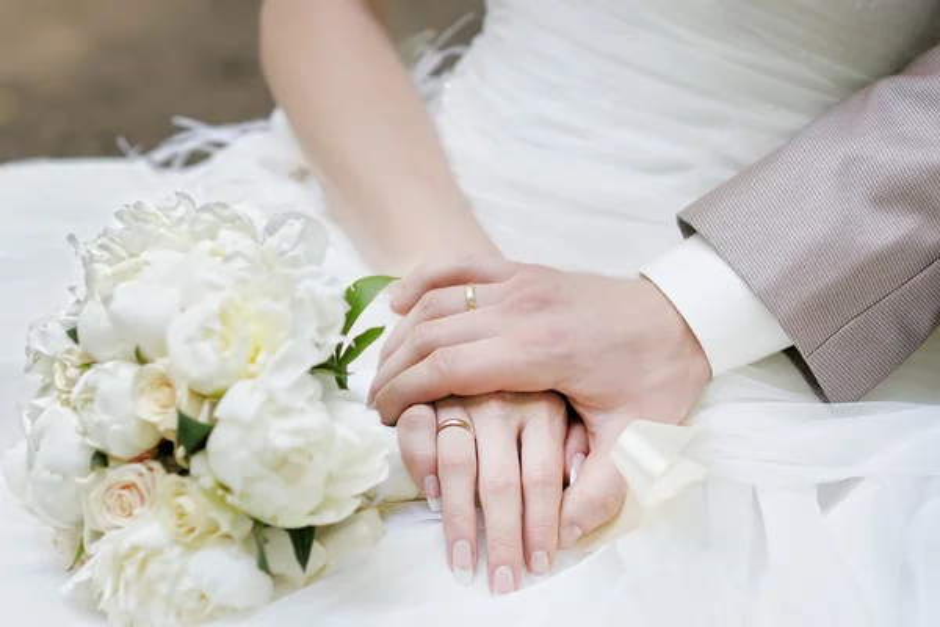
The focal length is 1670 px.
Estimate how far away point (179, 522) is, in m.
0.856
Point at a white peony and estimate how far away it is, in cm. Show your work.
Location: (295, 450)
Edge pixels: (213, 431), (387, 471)
Size in the image = √((387 − 213)² + (471 − 431)²) = 179 px
True size ≈ 9.0 cm
Distance = focal length × true size / size in the image = 1670 × 9.0 / 179 = 84.0 cm
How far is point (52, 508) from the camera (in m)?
0.889
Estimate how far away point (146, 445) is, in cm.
86.0
